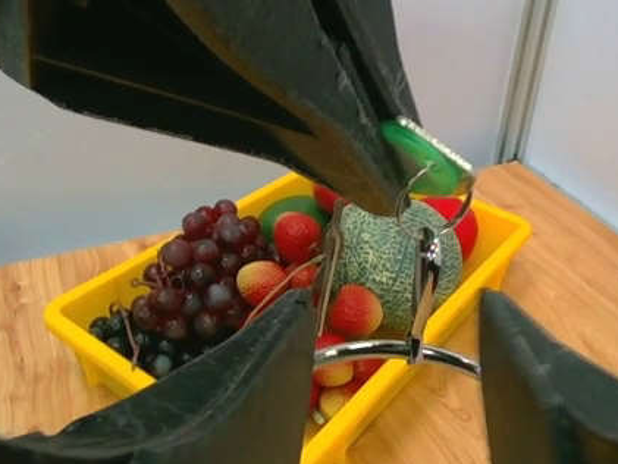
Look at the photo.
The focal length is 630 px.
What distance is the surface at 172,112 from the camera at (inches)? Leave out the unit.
5.1
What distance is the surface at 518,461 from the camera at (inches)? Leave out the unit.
3.7
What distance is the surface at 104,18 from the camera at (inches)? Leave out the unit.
4.2
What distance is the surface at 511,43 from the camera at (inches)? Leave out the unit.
31.4
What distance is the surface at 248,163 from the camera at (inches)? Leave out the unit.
29.4
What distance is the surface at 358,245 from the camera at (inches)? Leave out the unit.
19.4
